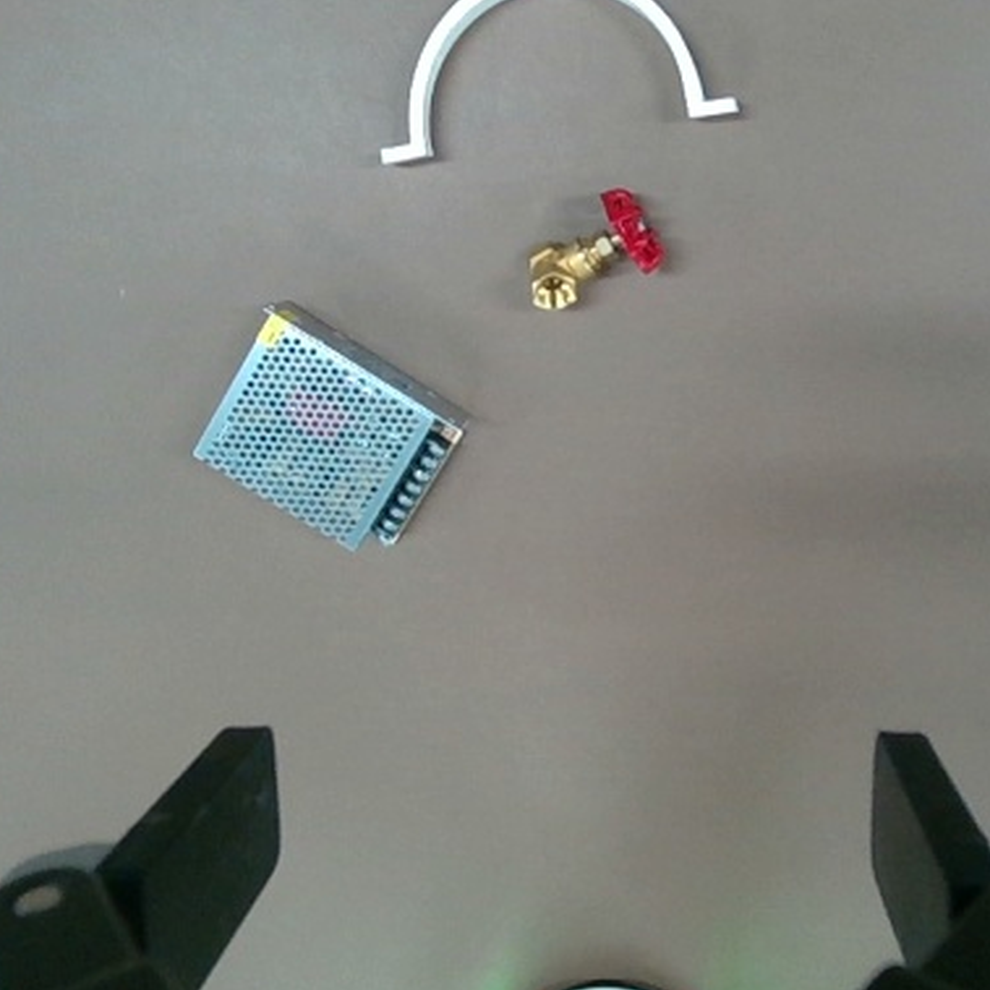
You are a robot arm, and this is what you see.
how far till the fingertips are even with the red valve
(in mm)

approximately 397 mm

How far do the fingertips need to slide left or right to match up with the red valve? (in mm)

right by 10 mm

